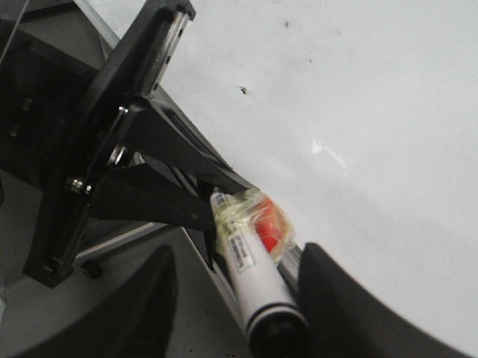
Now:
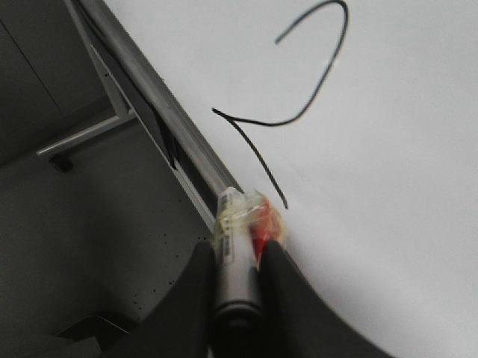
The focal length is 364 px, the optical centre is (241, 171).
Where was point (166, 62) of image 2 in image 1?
[234, 151]
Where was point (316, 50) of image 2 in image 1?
[380, 131]
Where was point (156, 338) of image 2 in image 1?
on the gripper
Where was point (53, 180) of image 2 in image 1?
[81, 287]
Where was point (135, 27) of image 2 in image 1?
[206, 126]
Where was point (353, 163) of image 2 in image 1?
[430, 227]
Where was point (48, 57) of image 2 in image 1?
hidden
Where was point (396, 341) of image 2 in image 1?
out of view
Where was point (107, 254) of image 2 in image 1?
out of view
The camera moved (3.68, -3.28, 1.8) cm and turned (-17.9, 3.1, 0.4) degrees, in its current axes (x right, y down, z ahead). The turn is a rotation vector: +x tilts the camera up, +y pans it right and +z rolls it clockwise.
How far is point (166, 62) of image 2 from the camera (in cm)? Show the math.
In image 1: (234, 151)
Lens distortion: small
With the camera's turn undone = (234, 151) rotated by (17.9, -3.1, -0.4) degrees = (212, 31)
Parallax in x = 212 - 166 = 46 px
Pixels from centre = 212 - 241 = -29 px
Depth = (focal length · move right - pixels from centre · move ahead) / parallax = (364 · 3.68 - (-29) · 1.8) / 46 = (1339.52 - (-52.2)) / 46 = 1391.72 / 46 = 30.3 cm
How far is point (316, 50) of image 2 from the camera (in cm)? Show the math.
In image 1: (380, 131)
Lens distortion: small
With the camera's turn undone = (380, 131) rotated by (17.9, -3.1, -0.4) degrees = (368, 9)
Parallax in x = 368 - 316 = 52 px
Pixels from centre = 368 - 241 = 127 px
Depth = (focal length · move right - pixels from centre · move ahead) / parallax = (364 · 3.68 - 127 · 1.8) / 52 = (1339.52 - 228.6) / 52 = 1110.92 / 52 = 21.4 cm
